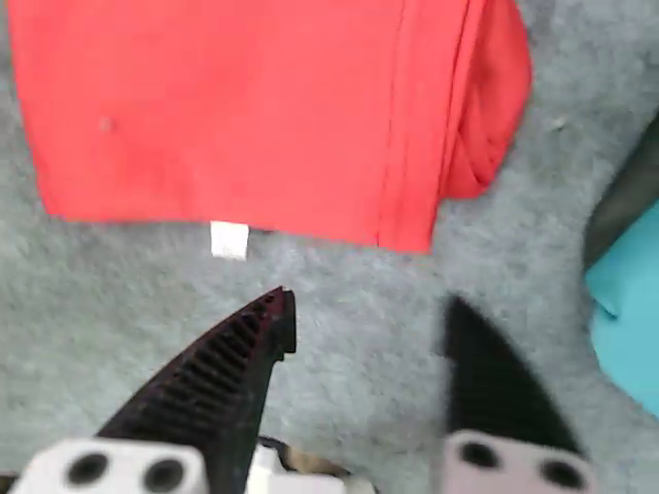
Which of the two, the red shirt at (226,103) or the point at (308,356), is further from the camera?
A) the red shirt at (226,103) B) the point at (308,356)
B)
